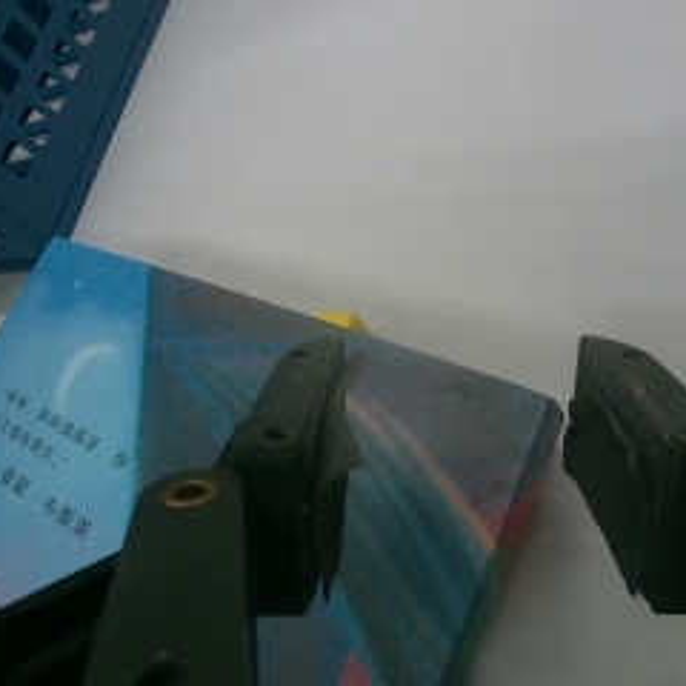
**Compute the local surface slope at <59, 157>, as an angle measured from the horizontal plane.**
88°

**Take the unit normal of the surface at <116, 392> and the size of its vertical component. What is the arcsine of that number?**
89°

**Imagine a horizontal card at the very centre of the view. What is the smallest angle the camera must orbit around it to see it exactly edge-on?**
53°

